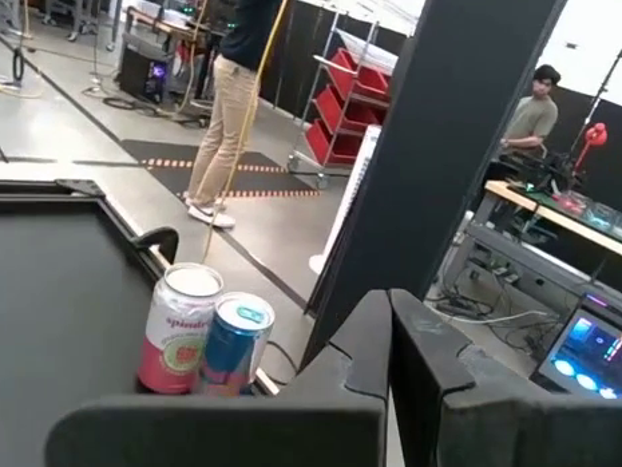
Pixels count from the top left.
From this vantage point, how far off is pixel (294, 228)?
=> Approx. 3347 millimetres.
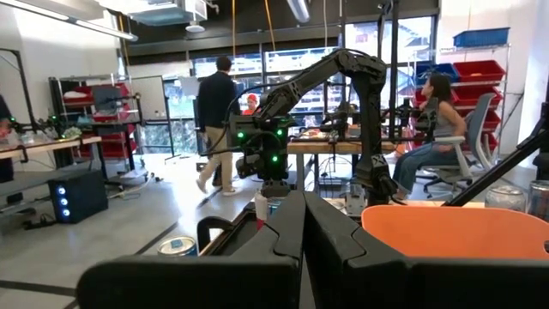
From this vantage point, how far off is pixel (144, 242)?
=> Approx. 2515 millimetres.
